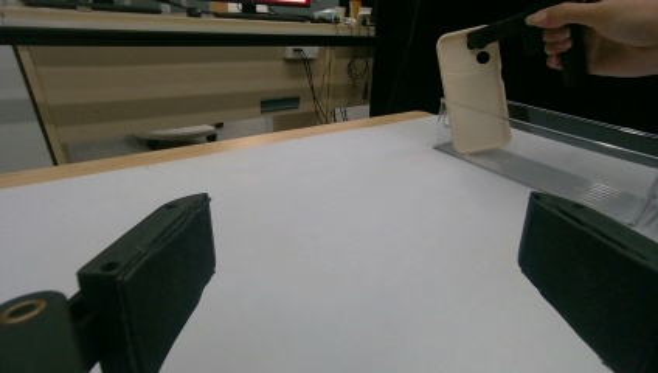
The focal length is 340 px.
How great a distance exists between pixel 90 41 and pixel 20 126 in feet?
1.539

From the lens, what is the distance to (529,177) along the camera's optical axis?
422 millimetres

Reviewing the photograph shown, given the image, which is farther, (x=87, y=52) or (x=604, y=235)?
(x=87, y=52)

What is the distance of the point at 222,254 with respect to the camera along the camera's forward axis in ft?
0.851

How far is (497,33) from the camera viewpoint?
43.4cm

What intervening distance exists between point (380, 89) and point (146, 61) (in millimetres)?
985

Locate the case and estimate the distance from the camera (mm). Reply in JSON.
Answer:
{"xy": [472, 89], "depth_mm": 484}

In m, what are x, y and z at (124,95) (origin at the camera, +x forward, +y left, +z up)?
(1.235, 0.756, 0.336)

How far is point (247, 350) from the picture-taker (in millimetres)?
187

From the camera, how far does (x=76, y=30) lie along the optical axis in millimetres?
844

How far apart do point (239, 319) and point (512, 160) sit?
0.421 metres

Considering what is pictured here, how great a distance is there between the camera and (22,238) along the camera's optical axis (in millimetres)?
259

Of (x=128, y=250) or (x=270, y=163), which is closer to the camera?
(x=128, y=250)

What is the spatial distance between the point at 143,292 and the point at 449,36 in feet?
1.703

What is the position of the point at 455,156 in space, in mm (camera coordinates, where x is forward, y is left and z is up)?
(481, -180, 43)

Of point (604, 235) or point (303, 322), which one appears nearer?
point (604, 235)

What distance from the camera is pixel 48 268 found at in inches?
9.19

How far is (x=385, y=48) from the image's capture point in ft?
4.950
